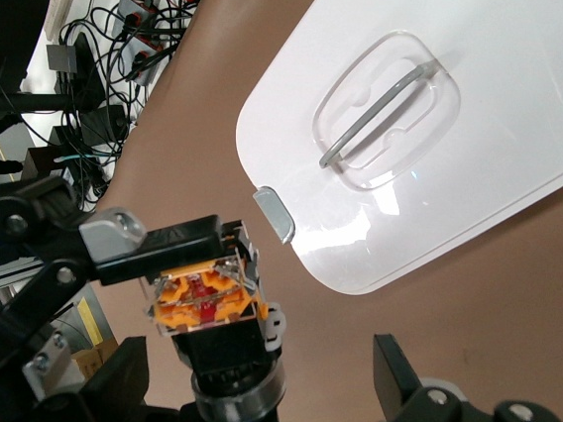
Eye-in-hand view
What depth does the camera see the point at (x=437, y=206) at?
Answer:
29.3 cm.
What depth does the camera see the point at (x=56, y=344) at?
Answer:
12.7 cm.
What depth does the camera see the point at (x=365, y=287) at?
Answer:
35.7 cm.
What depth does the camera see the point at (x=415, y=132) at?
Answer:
29.2 cm.
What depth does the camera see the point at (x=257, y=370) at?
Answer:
13.1 cm.
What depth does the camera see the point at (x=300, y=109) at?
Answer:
36.1 cm.
